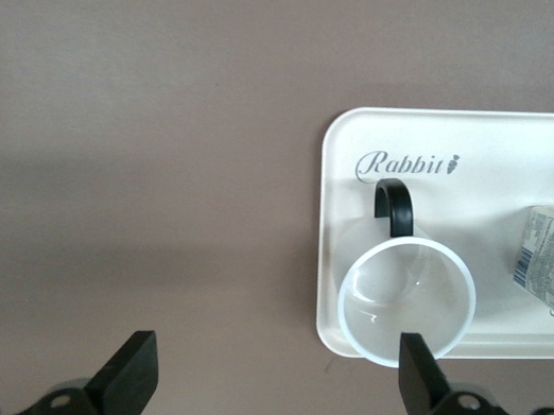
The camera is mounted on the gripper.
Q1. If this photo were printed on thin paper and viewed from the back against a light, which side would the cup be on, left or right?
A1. Left

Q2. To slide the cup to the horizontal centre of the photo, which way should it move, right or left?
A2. Left

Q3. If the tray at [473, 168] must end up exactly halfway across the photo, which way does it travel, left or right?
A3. Left

